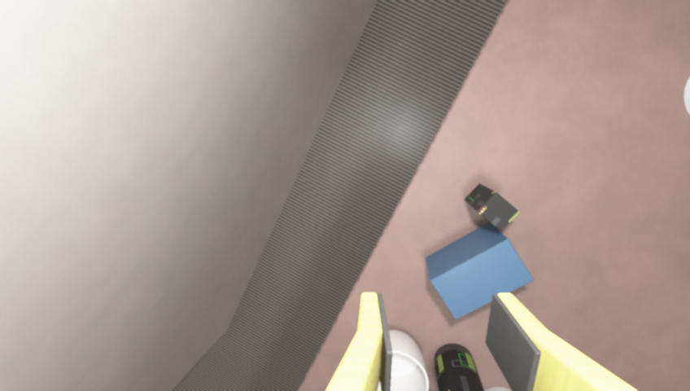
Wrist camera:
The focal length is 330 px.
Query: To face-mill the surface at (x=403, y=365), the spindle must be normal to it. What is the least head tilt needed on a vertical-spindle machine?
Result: 0 deg
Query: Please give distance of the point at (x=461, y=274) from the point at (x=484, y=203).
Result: 0.084 meters
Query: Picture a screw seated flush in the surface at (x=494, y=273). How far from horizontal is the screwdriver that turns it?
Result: 90 deg
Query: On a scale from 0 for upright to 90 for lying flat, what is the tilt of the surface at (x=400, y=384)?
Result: 12 deg
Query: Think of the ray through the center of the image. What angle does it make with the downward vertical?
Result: 13 deg
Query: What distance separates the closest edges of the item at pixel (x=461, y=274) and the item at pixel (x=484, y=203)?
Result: 0.011 meters
